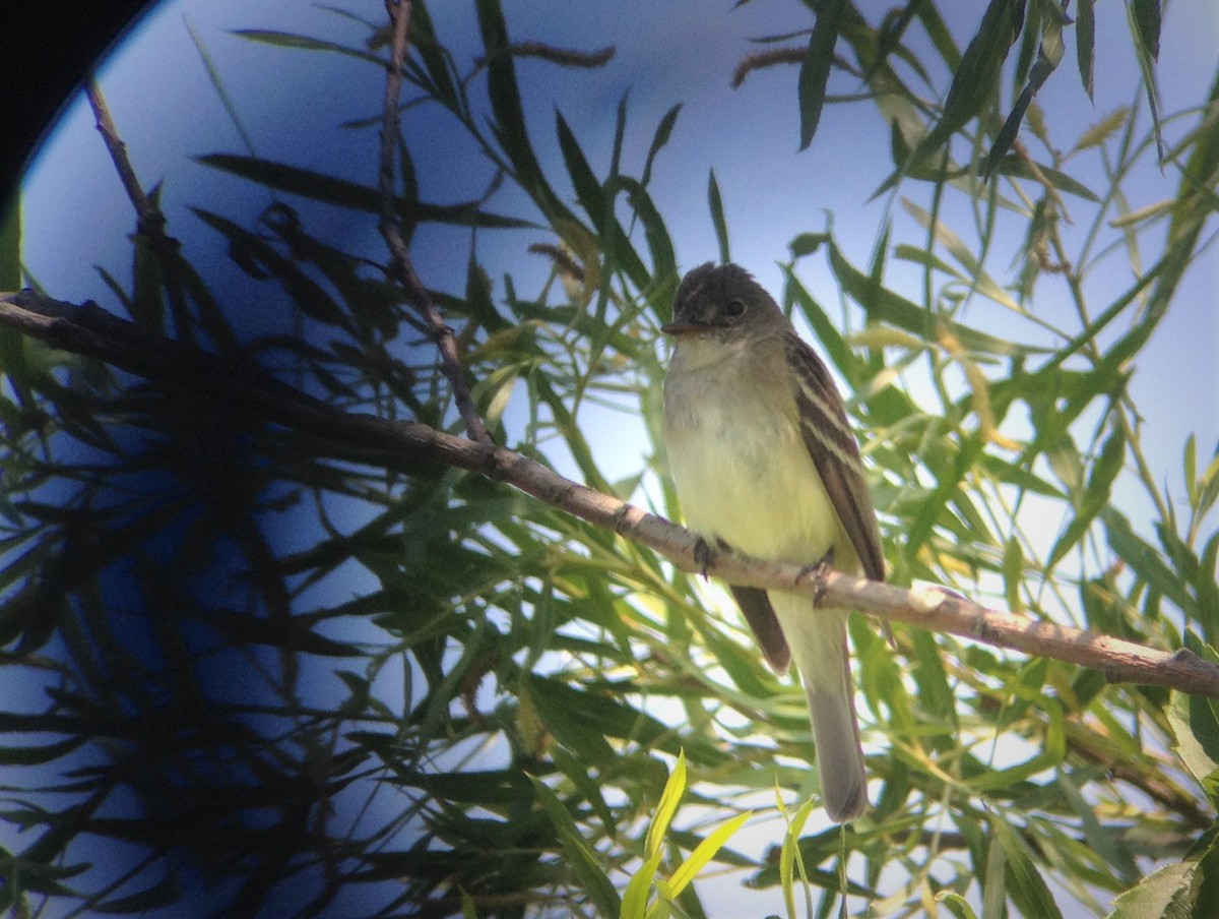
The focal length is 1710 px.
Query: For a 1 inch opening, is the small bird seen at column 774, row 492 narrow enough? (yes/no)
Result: No.
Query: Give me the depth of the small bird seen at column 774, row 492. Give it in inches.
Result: 17 inches.
